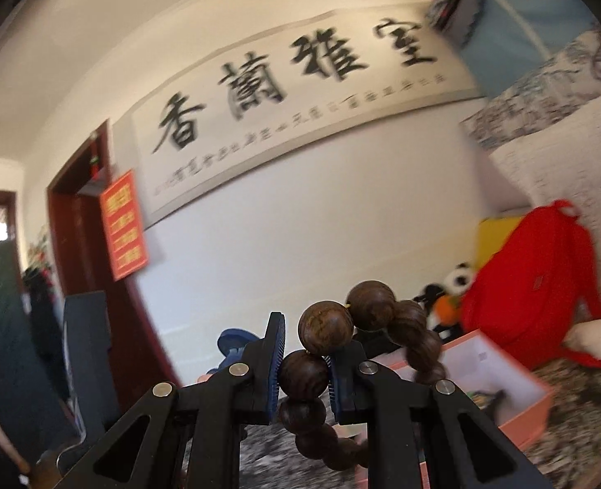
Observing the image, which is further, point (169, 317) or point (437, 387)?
point (169, 317)

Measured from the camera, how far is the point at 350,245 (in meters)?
0.991

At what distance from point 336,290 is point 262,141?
2.291 feet

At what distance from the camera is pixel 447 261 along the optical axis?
933 mm

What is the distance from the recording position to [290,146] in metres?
1.010

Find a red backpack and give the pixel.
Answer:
(531, 298)

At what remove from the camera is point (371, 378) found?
0.071 metres

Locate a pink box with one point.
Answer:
(510, 393)

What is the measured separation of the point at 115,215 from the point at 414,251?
151.0cm

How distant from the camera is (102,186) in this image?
46.27 inches

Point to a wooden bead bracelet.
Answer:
[327,327]

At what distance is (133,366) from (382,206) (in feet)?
5.333

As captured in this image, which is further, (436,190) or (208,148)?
(208,148)

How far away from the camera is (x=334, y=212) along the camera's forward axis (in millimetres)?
996

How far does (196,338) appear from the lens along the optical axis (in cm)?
109.5

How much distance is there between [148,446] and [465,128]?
1.217 m

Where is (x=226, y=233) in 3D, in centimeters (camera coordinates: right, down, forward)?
(-31.8, -5.0, 105.9)

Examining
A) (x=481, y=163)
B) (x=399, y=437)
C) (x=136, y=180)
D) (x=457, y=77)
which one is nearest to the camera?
(x=399, y=437)

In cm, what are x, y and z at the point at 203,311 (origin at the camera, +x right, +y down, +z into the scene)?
(-44.5, 30.3, 108.5)

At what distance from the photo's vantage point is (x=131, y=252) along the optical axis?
110.1 centimetres
